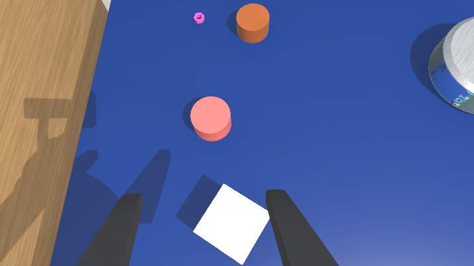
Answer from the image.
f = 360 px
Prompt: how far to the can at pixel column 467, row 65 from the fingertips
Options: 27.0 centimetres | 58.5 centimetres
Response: 27.0 centimetres

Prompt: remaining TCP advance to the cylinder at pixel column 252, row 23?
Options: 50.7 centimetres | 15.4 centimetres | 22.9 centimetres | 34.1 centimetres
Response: 22.9 centimetres

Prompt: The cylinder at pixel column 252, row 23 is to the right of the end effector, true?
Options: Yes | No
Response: Yes

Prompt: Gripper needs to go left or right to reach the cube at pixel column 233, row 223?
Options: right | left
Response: right

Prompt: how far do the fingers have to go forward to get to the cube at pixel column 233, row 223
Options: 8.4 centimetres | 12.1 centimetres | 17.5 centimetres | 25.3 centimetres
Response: 8.4 centimetres

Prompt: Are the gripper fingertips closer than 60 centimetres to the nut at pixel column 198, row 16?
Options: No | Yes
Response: Yes

